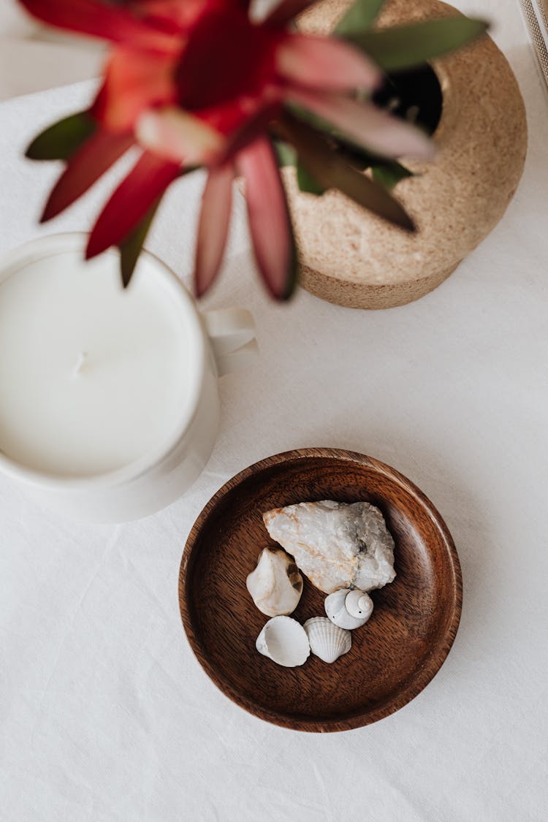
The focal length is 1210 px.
What does the white quartz crystal measure lengthwise, in centimeters?
Answer: 6.1 cm
What's the wooden bowl's width, in centimeters?
Answer: 12.3 cm
the ridged clam shell at <283, 642> how wide
Answer in centimeters.
Answer: 2.4 cm
